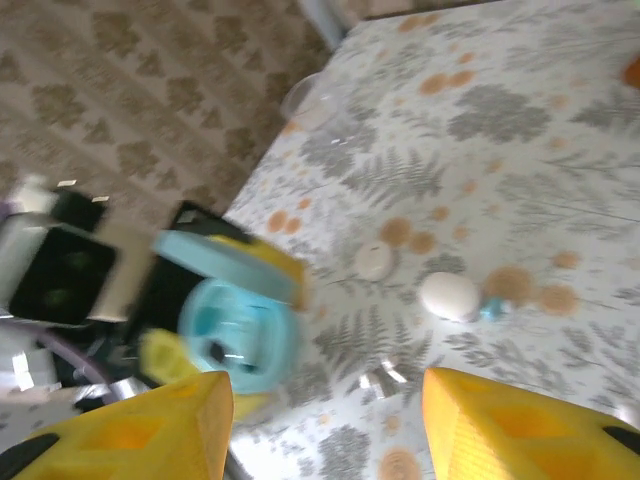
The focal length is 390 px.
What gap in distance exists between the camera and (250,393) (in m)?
0.145

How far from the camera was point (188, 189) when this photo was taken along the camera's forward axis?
29.32 inches

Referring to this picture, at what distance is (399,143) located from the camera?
21.22 inches

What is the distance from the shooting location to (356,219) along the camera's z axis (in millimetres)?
519

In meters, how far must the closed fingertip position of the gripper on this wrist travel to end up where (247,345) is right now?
0.058

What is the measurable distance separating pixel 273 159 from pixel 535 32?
438mm

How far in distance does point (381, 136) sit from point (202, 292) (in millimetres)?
454

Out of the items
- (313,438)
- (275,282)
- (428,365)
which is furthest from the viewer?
(313,438)

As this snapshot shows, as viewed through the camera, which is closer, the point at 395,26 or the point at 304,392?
the point at 304,392

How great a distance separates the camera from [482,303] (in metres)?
0.368

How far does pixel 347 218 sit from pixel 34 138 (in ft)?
1.578

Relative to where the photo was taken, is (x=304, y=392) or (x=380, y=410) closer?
(x=380, y=410)

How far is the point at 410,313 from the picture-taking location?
0.408 m

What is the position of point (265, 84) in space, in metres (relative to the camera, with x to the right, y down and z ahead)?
(-0.115, -0.311, 0.782)

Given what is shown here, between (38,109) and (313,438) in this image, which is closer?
(313,438)

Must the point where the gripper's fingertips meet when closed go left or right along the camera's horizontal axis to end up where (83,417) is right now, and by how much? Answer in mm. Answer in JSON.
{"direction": "left", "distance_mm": 44}

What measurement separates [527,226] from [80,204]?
0.370m

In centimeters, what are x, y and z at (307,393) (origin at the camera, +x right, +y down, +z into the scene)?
(-1.7, 17.2, 43.5)

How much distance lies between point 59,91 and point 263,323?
623 millimetres

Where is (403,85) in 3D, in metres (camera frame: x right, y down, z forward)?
(0.123, -0.235, 0.593)

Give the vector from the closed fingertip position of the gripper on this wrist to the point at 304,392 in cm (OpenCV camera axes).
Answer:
(-2.2, 13.6, 34.4)

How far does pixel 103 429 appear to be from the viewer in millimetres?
67

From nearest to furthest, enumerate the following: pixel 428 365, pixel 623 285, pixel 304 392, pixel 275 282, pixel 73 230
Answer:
pixel 275 282 < pixel 73 230 < pixel 623 285 < pixel 428 365 < pixel 304 392

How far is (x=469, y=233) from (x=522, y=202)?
6.0cm

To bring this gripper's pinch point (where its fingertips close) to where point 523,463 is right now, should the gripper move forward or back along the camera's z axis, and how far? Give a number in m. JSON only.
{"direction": "back", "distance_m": 0.039}

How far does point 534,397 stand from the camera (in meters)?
0.073

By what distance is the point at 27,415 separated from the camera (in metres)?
0.381
